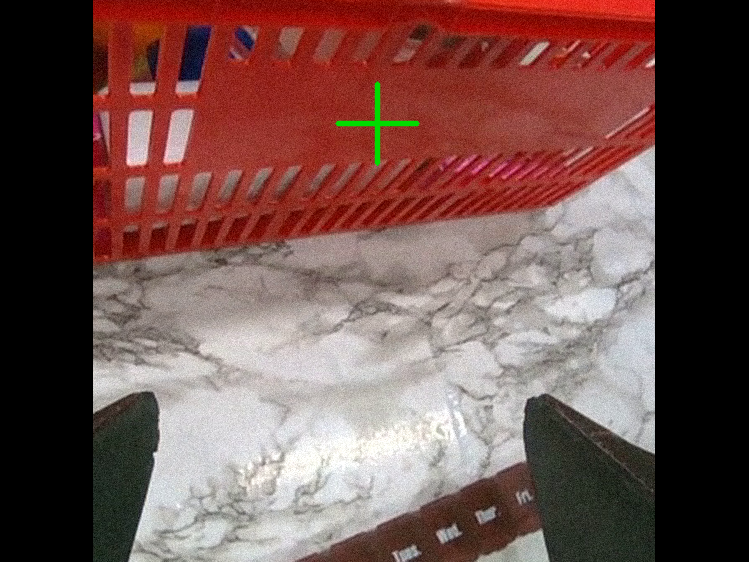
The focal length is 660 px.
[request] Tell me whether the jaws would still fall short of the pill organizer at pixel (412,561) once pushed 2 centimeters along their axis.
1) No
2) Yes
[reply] 2
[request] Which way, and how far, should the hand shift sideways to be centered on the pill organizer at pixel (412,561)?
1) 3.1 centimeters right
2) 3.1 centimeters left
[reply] 1
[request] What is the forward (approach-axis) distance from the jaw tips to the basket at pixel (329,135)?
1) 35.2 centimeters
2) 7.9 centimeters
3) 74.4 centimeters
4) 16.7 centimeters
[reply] 4
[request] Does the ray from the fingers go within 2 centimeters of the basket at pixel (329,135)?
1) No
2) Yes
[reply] 1
